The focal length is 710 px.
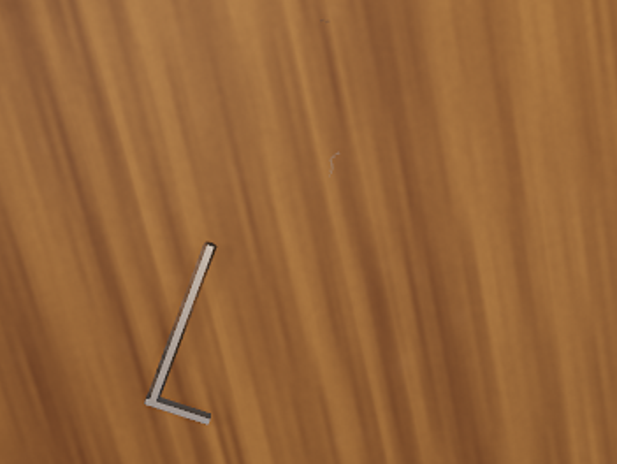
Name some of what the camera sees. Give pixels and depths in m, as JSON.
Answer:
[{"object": "hex key", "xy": [176, 341], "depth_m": 0.165}]

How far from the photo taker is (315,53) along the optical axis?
6.10 inches

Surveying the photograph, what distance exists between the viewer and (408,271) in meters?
0.171

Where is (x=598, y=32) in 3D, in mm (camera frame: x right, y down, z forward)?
(62, -43, 162)

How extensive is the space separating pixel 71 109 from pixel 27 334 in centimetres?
5.5

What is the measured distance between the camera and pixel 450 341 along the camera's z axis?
0.177 m

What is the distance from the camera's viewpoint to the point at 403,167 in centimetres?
16.4

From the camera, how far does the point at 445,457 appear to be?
0.185 m

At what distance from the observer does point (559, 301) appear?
177mm

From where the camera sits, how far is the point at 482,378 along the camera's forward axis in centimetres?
18.0

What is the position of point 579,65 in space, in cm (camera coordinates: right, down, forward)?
(5.8, -3.7, 16.4)

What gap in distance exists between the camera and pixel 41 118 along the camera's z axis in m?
0.150
